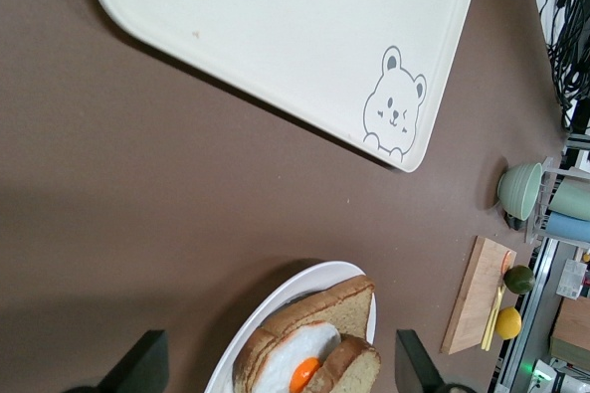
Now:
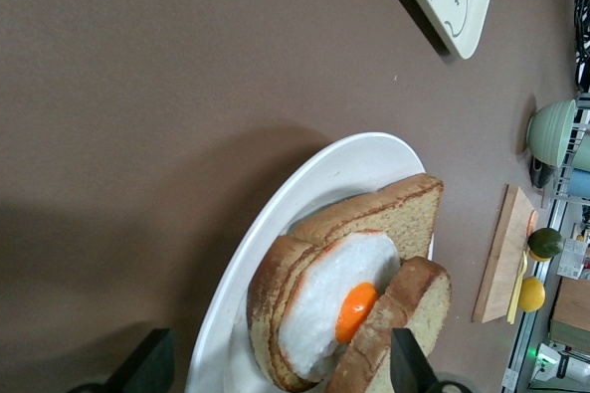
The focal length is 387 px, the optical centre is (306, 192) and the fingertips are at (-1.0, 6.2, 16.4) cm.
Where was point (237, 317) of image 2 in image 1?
[226, 379]
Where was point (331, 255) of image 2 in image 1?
[286, 342]
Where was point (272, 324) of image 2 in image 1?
[246, 386]
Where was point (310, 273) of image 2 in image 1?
[272, 355]
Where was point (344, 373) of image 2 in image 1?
out of view
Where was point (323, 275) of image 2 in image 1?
[280, 355]
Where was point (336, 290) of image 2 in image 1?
[289, 364]
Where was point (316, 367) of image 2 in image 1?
out of view
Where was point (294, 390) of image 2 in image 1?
out of view
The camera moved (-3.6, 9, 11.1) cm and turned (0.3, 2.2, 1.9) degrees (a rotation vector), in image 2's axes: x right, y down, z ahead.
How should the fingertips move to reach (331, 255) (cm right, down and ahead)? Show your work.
Same point in image 1: (286, 342)
Lens distortion: small
With the camera's turn undone = (286, 342) rotated by (-0.3, -2.2, -1.9) degrees = (276, 346)
Parallax in y = 346 - 255 = 91 px
Pixels from centre = 346 - 192 = 154 px
Depth = (focal length × move down - pixels from centre × move ahead) / parallax = (387 × 9 - 154 × 11.1) / 91 = (3483 - 1709.4) / 91 = 1773.6 / 91 = 19.5 cm
Right of the camera = (x - centre x) × depth / focal length = (331 - 306) × 19.5 / 387 = 1.3 cm
Down from the camera = (y - centre y) × depth / focal length = (255 - 192) × 19.5 / 387 = 3.2 cm
From the fingertips = (right, down, depth) - fingertips = (1.3, 3.2, 19.5) - (-1.0, 6.2, 16.4) = (2.3, -3.0, 3.1) cm
Between the fingers? no
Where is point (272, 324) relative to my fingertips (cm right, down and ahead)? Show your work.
Same point in image 1: (246, 386)
Lens distortion: small
With the camera's turn undone = (246, 386) rotated by (-0.3, -2.2, -1.9) degrees = (237, 392)
Parallax in y = 392 - 324 = 68 px
Pixels from centre = 392 - 192 = 200 px
Depth = (focal length × move down - pixels from centre × move ahead) / parallax = (387 × 9 - 200 × 11.1) / 68 = (3483 - 2220) / 68 = 1263 / 68 = 18.6 cm
Right of the camera = (x - centre x) × depth / focal length = (272 - 306) × 18.6 / 387 = -1.6 cm
Down from the camera = (y - centre y) × depth / focal length = (324 - 192) × 18.6 / 387 = 6.3 cm
From the fingertips = (right, down, depth) - fingertips = (-1.6, 6.3, 18.6) - (-1.0, 6.2, 16.4) = (-0.6, 0.1, 2.2) cm
Between the fingers? no
